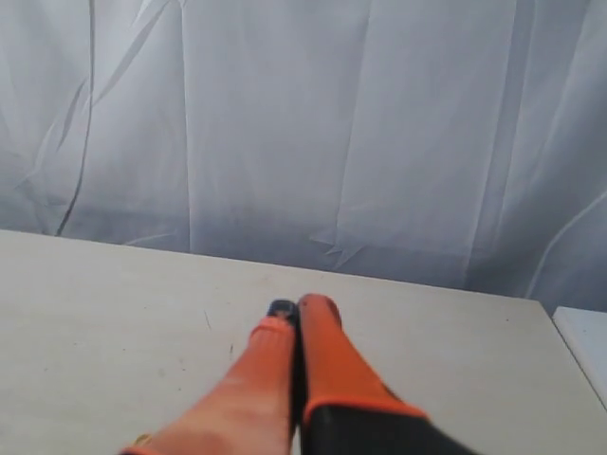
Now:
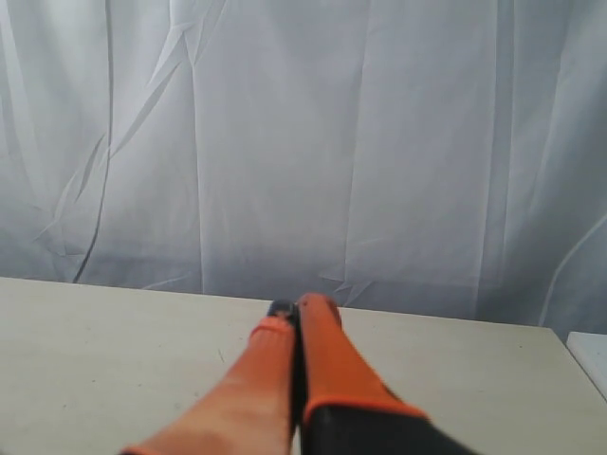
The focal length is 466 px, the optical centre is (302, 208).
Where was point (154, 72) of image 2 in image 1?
[139, 14]
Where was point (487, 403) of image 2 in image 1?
[472, 377]
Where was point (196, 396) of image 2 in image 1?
[181, 363]
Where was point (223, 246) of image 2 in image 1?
[212, 204]
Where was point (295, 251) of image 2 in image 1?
[286, 213]
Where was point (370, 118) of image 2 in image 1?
[373, 77]
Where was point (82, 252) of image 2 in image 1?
[66, 203]
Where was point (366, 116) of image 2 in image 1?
[369, 75]
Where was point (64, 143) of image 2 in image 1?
[42, 88]
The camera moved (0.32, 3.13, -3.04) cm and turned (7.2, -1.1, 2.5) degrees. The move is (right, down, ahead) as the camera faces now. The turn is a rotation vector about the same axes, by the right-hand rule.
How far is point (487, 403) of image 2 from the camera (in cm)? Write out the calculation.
Same point in image 1: (472, 377)
Lens distortion: small
Corrected for the turn = (472, 377) rotated by (-7.2, 1.1, -2.5) degrees = (501, 440)
Disparity in y = 440 - 403 = 37 px
Pixels from centre = 440 - 208 = 232 px
Depth = (focal length * move down - pixels from centre * move ahead) / disparity = (466 * 3.13 - 232 * (-3.04)) / 37 = (1458.58 - (-705.28)) / 37 = 2163.86 / 37 = 58.5 cm
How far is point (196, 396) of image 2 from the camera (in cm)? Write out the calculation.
Same point in image 1: (181, 363)
Lens distortion: small
Corrected for the turn = (181, 363) rotated by (-7.2, 1.1, -2.5) degrees = (193, 436)
Disparity in y = 436 - 396 = 40 px
Pixels from centre = 436 - 208 = 228 px
Depth = (focal length * move down - pixels from centre * move ahead) / disparity = (466 * 3.13 - 228 * (-3.04)) / 40 = (1458.58 - (-693.12)) / 40 = 2151.7 / 40 = 53.8 cm
